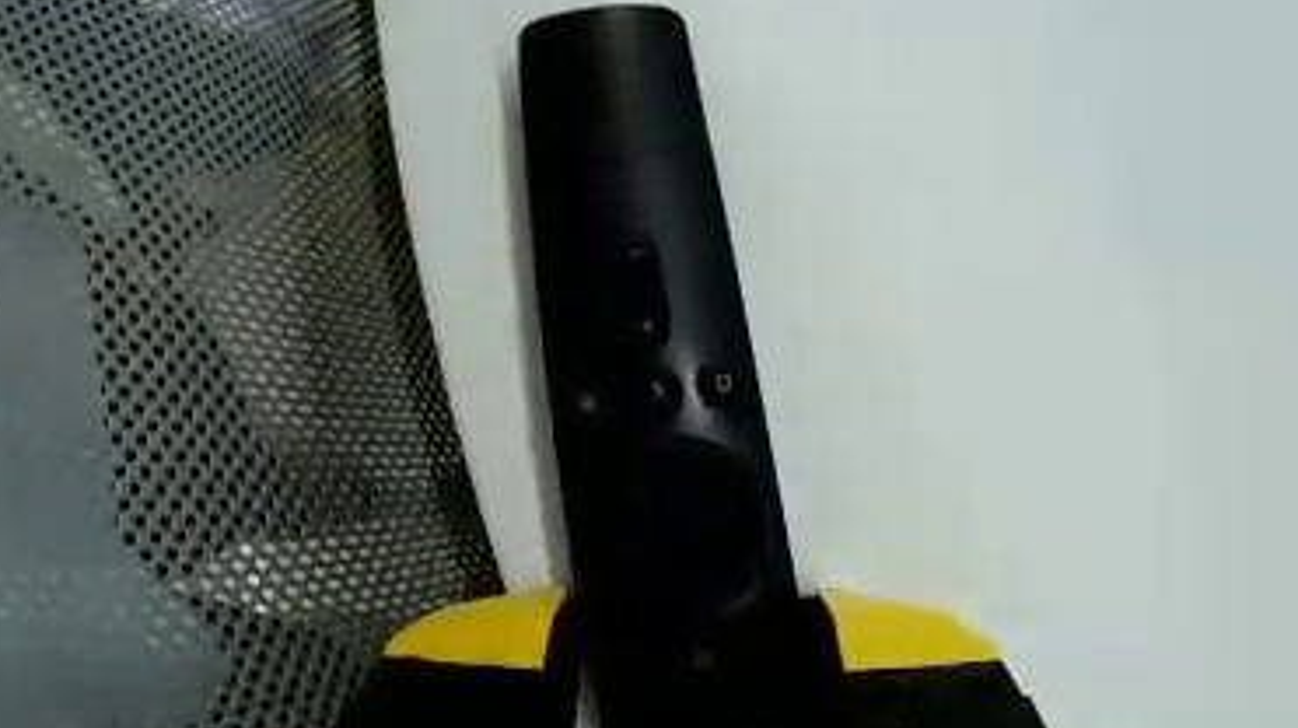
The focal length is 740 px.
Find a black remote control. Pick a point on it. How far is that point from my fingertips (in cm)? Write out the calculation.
Where the fingertips would meet: pixel (753, 566), depth ≈ 12.8 cm
Black remote control: pixel (694, 628), depth ≈ 11.3 cm
Ahead = object depth − fingertip depth = 11.3 − 12.8 = -1.5 cm
Right of the fingertips ≈ -1.1 cm
Down from the fingertips ≈ 0.5 cm
Total distance = √(ahead² + right² + down²) = √((-1.5)² + (-1.1)² + 0.5²) = 1.9 cm
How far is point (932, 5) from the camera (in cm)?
17.5
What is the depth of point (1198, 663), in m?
0.117
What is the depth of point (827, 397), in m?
0.143
